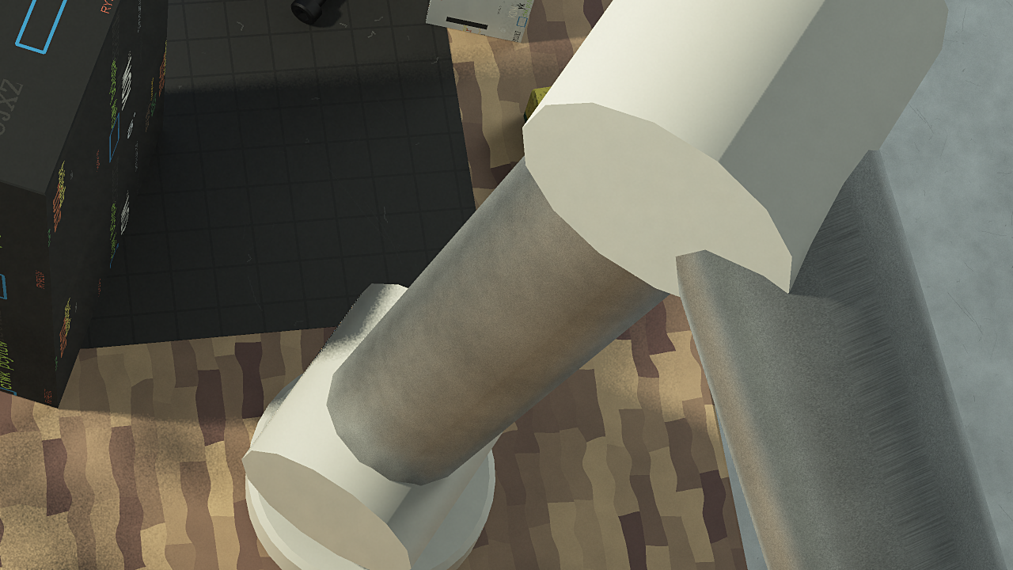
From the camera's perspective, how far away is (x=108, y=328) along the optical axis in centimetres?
145.9

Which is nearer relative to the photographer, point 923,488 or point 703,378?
point 923,488

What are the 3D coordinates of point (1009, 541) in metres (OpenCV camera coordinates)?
(0.449, 0.229, 2.220)

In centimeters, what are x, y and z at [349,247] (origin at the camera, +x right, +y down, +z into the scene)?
(-9.5, -2.3, 150.2)

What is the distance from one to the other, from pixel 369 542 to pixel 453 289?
28.5cm

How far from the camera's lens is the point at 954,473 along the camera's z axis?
88.0 centimetres

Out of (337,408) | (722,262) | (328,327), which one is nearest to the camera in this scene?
(722,262)

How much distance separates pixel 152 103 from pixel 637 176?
2.106 ft

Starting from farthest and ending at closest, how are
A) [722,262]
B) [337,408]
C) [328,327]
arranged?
[328,327], [337,408], [722,262]

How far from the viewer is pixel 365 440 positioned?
126.1cm

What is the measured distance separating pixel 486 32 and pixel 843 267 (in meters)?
0.740

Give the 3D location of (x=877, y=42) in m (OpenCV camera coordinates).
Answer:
(0.127, -0.083, 0.849)

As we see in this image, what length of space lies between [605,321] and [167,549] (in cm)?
48.1

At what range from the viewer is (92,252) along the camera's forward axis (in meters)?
1.382

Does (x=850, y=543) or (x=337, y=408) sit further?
(x=337, y=408)

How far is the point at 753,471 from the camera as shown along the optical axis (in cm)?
88.6

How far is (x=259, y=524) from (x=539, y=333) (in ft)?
1.336

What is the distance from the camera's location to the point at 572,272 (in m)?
0.974

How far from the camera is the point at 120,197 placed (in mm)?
1424

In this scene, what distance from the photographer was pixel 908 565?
2.853ft

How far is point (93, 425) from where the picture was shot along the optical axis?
56.50 inches

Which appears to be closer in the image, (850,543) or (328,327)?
(850,543)

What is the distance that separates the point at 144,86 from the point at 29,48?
0.619ft
